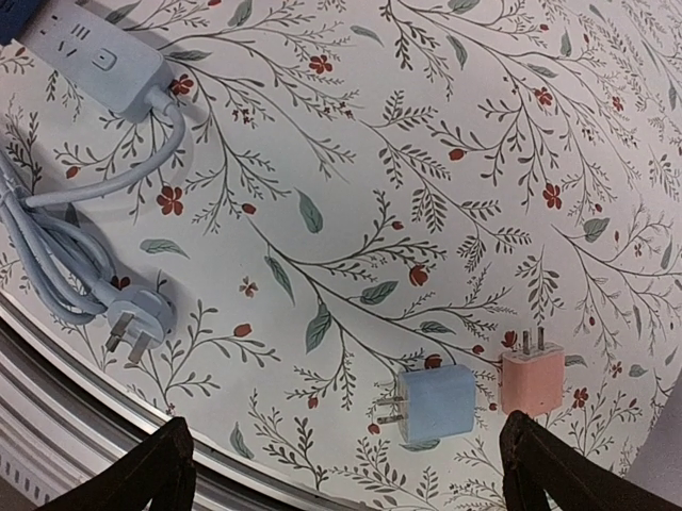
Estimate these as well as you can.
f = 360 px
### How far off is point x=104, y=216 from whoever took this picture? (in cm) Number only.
19.1

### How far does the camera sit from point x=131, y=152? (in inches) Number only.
7.6

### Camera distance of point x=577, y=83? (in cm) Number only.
22.7

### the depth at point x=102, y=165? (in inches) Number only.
7.5

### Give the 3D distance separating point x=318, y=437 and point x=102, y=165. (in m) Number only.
0.219

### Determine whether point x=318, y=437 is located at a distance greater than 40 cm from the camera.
Nope.

